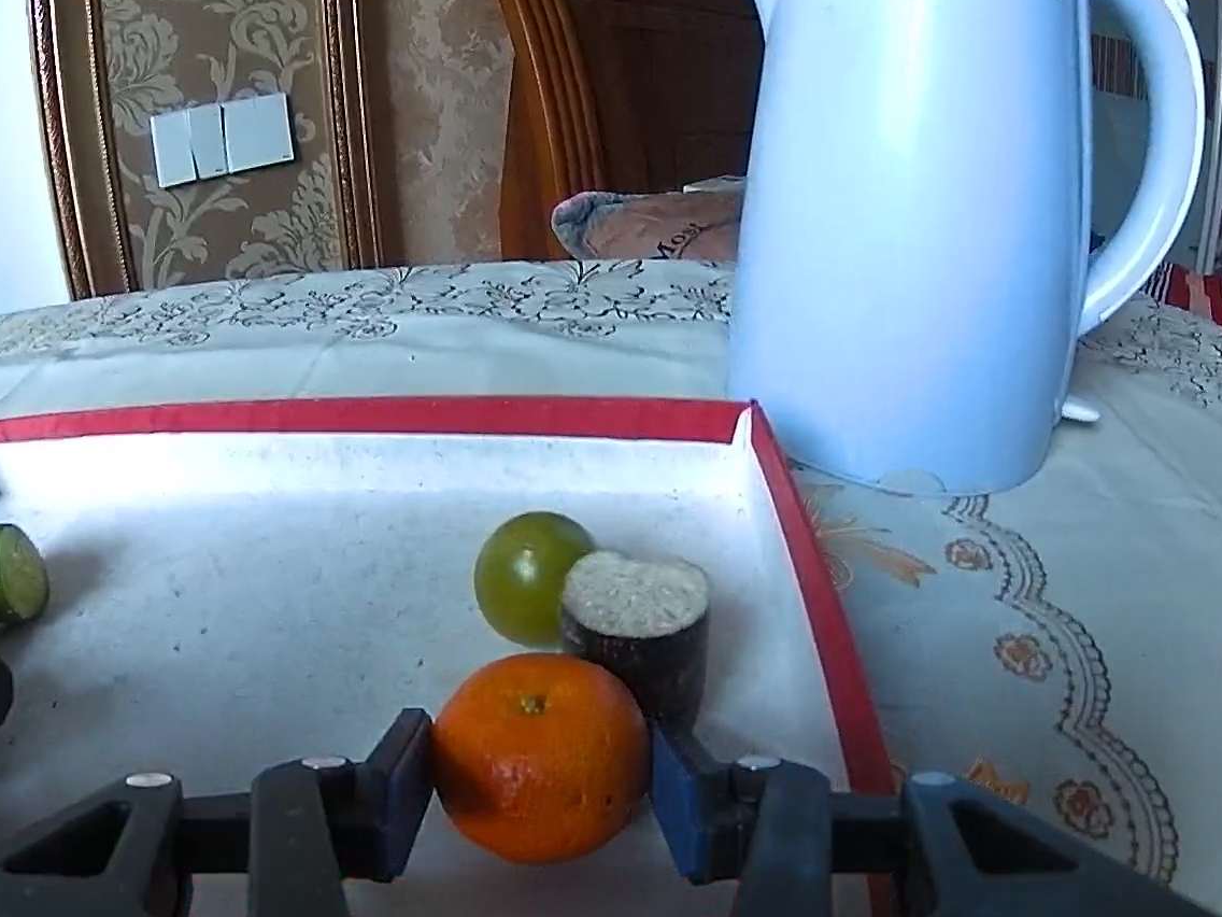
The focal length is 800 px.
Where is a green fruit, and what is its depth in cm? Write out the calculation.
Pixel: (523, 566)
Edges: (505, 637), (550, 512)
Span in the image = √((550 - 505)² + (637 - 512)²) = 133 px
Real span ≈ 3.2 cm
Distance from the camera = focal length × real span / span in the image = 800 × 3.2 / 133 = 19.2 cm
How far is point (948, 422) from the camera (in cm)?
26.3
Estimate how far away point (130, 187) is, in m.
0.776
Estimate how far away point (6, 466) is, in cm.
28.1
